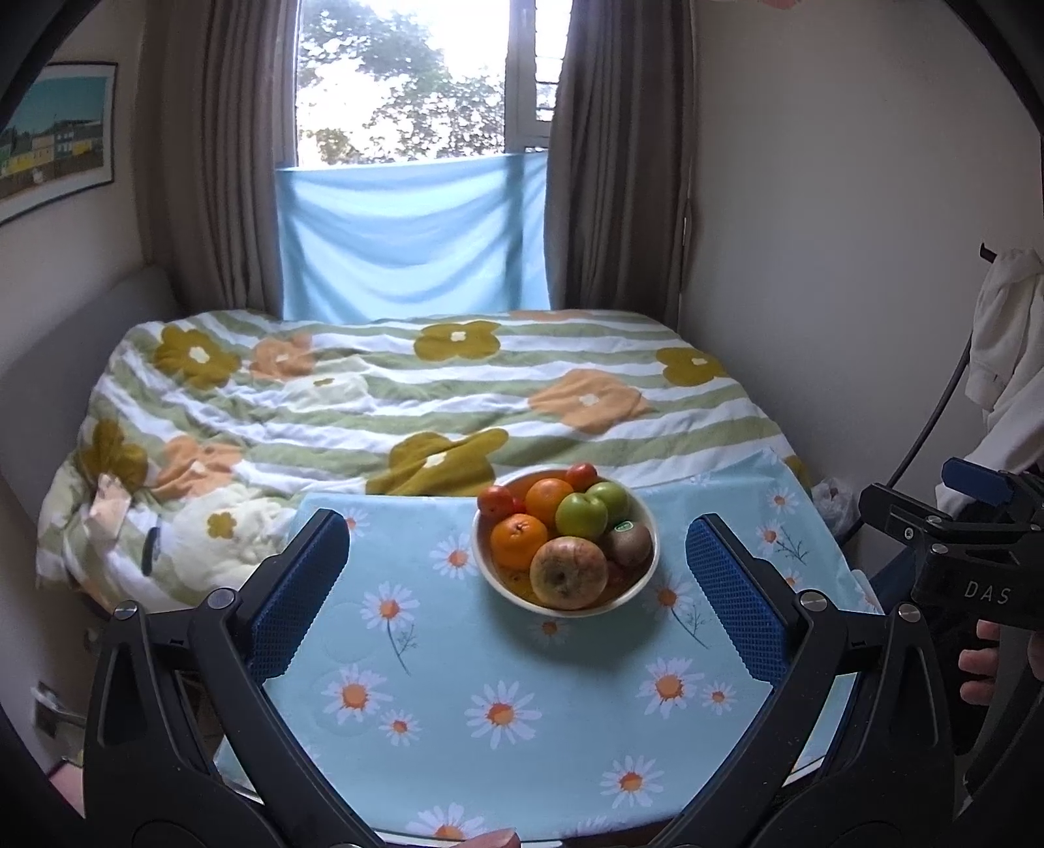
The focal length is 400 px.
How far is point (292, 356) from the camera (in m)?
1.13
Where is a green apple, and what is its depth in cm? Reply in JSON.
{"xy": [581, 516], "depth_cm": 38.0}
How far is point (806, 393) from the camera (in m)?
0.92
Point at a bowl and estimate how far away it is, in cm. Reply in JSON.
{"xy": [483, 554], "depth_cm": 38.8}
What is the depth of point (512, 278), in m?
1.65
